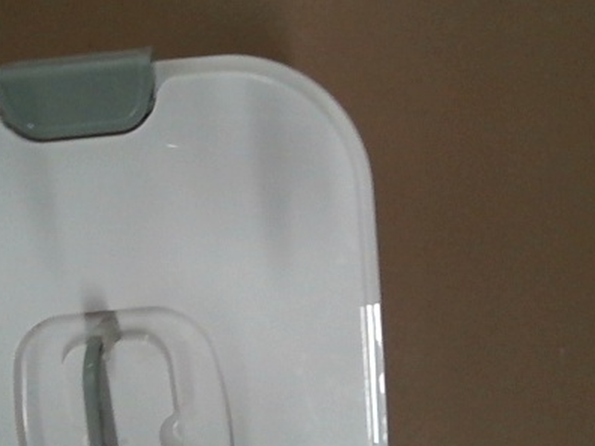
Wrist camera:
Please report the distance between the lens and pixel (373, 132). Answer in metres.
0.397 m.

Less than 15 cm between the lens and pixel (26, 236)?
No.

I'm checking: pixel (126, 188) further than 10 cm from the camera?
Yes.

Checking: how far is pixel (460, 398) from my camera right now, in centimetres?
42.1 cm.

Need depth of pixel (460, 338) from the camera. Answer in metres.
0.417 m.

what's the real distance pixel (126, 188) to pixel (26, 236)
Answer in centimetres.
4.7 cm.

